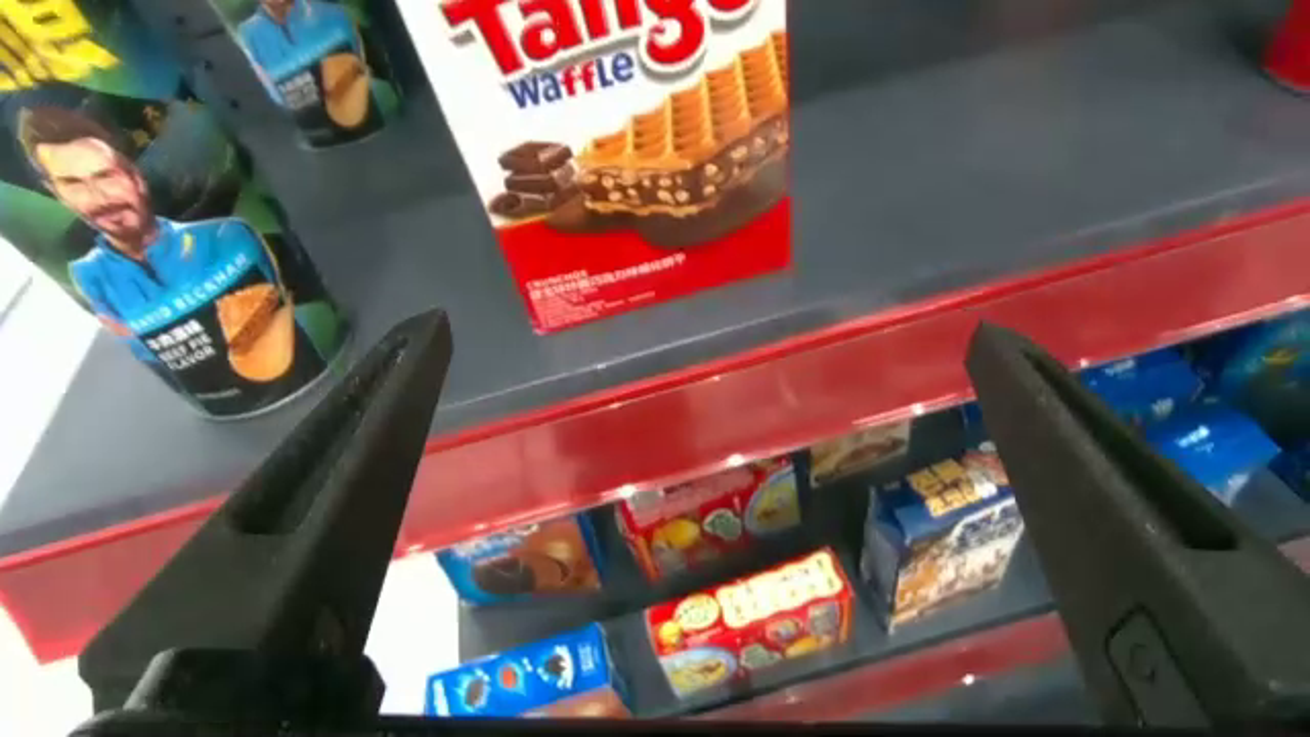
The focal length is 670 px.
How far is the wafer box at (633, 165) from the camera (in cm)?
20.4
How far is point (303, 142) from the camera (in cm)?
38.0
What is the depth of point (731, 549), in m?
0.588
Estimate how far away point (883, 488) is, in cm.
45.2
